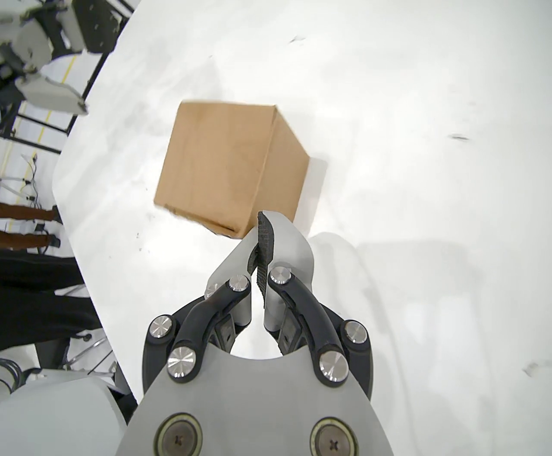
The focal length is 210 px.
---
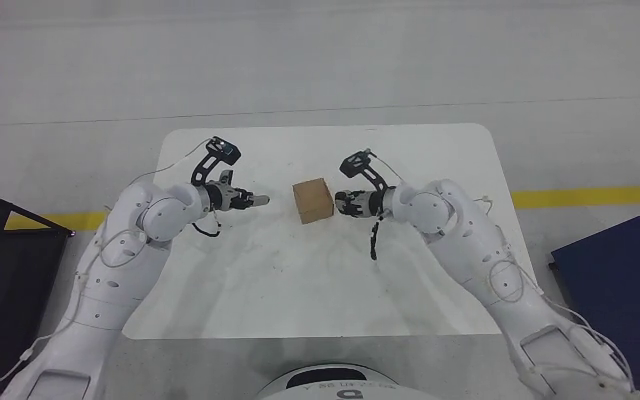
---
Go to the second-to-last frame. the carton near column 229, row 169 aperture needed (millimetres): 109
